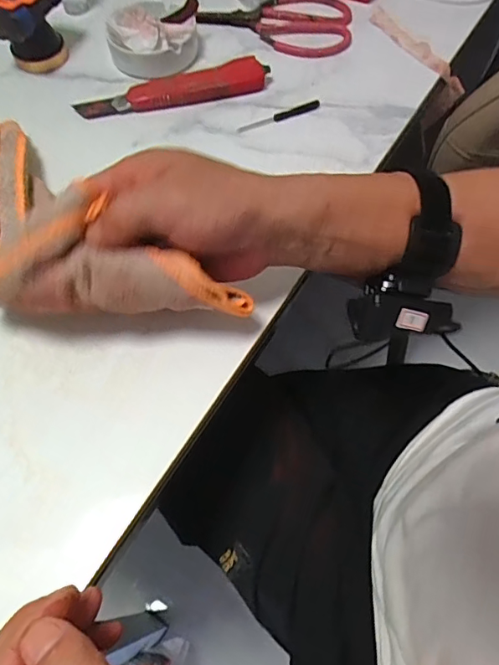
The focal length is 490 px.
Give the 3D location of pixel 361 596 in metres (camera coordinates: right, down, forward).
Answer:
(0.093, 0.220, 0.409)

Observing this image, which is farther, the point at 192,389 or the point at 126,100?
the point at 126,100

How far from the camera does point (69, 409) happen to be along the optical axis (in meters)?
0.321

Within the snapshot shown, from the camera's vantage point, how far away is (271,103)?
462mm

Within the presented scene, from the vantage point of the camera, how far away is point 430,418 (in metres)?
0.494

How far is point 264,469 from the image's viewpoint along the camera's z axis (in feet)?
1.542

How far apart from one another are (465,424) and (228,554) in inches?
9.87

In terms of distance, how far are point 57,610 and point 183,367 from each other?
0.161 meters

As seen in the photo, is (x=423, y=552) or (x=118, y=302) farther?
(x=423, y=552)

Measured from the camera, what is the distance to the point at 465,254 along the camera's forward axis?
1.051ft

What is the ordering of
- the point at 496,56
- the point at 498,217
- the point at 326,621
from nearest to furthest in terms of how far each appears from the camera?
the point at 498,217 → the point at 326,621 → the point at 496,56

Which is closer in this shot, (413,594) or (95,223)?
(95,223)

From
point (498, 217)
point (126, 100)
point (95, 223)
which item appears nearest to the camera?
point (95, 223)

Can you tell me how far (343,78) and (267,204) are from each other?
262 millimetres

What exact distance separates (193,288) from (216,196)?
0.055 meters

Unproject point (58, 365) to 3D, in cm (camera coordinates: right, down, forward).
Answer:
(-13.0, 2.3, 33.4)

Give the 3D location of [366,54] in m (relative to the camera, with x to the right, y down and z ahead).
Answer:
(0.118, -0.281, 0.496)

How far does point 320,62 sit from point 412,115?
10.9 centimetres

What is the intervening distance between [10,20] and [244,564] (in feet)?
1.709

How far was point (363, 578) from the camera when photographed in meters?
0.416

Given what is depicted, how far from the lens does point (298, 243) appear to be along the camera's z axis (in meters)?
0.299

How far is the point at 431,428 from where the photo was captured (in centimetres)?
47.6

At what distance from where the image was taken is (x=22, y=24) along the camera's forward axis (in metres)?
0.427
